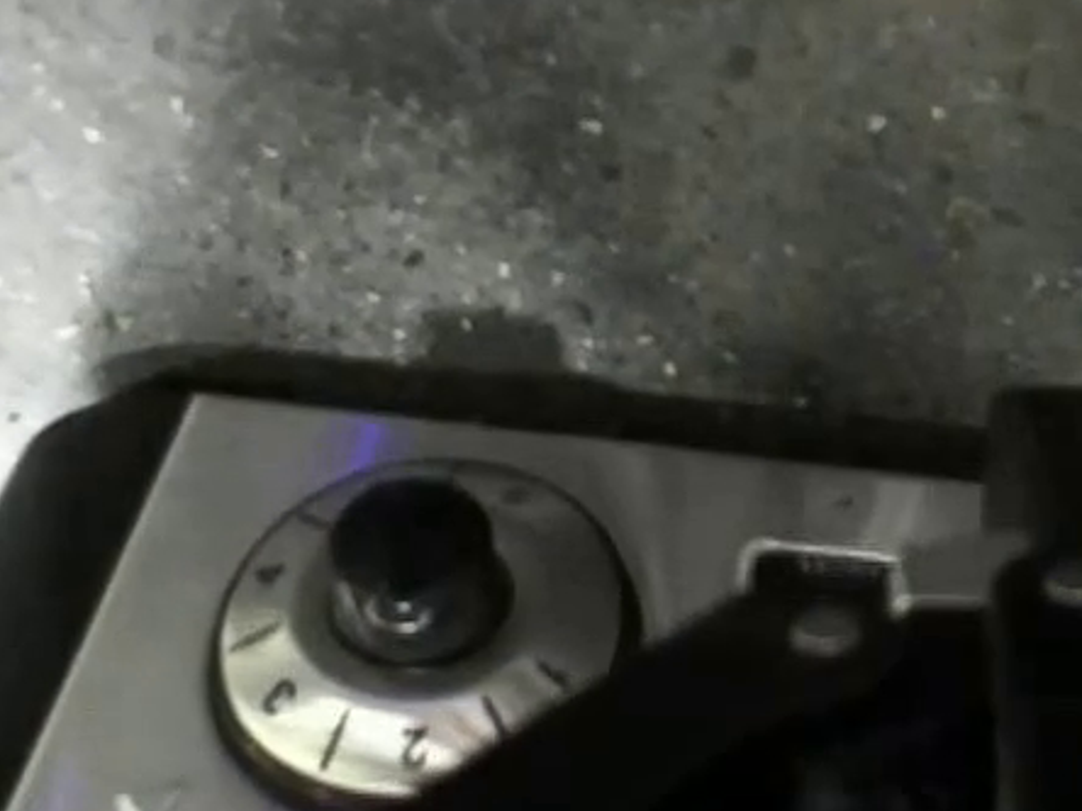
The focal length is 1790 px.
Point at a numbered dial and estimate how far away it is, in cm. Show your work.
Position in the image: (427, 595)
Opposite edges: (228, 722), (583, 514)
Size in the image = √((583 − 228)² + (722 − 514)²) = 411 px
Physical size ≈ 4.9 cm
Depth = focal length × physical size / size in the image = 1790 × 4.9 / 411 = 21.3 cm
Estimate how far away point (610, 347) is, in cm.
25.0
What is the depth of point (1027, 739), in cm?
10.1
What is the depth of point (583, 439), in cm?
24.5
